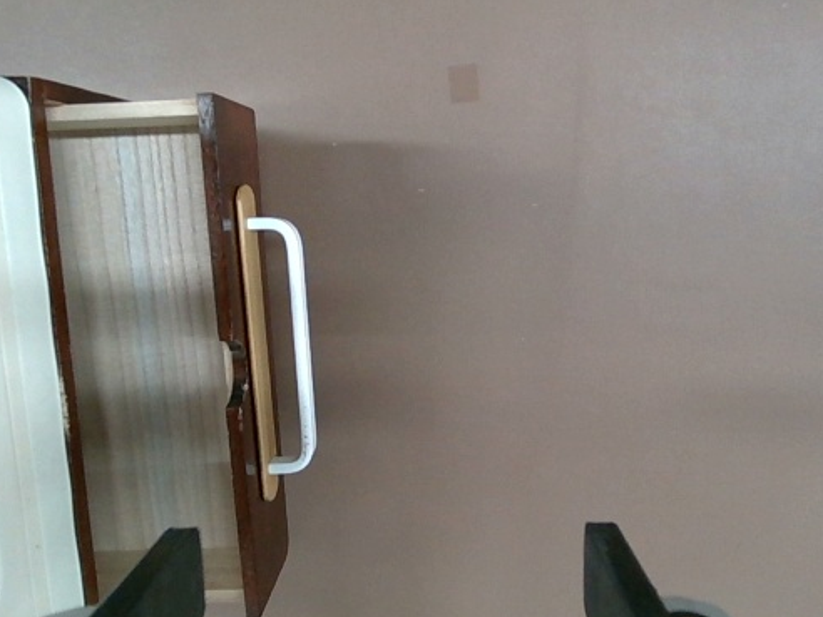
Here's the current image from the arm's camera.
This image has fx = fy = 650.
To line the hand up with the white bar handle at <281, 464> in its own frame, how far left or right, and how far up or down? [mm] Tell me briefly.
Move the gripper 89 mm left and 102 mm down.

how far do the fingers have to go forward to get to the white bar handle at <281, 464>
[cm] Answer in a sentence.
Depth-wise, along the approach, the white bar handle at <281, 464> lies in front of the fingers by 25.5 cm.

